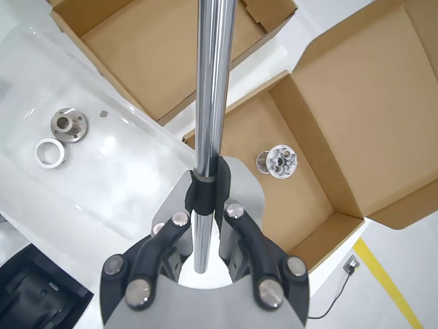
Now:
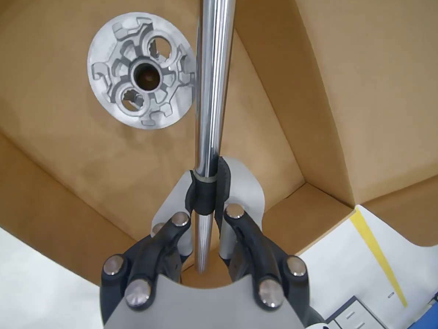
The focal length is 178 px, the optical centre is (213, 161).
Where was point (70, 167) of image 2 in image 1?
hidden
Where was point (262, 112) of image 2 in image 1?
[310, 170]
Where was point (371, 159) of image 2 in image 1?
[365, 188]
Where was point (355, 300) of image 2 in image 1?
out of view
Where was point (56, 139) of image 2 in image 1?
hidden
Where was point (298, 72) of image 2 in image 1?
[329, 154]
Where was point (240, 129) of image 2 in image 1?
[301, 178]
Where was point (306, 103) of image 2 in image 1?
[333, 166]
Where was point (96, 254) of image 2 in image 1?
hidden
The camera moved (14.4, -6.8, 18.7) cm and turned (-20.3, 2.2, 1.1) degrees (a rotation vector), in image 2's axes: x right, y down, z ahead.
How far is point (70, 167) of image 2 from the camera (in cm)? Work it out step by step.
Match in image 1: hidden, so can't triangulate
Estimated depth ≈ 15.2 cm
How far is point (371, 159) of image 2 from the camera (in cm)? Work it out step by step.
Match in image 1: (365, 188)
Lens distortion: too large to triangulate
Estimated depth ≈ 13.2 cm
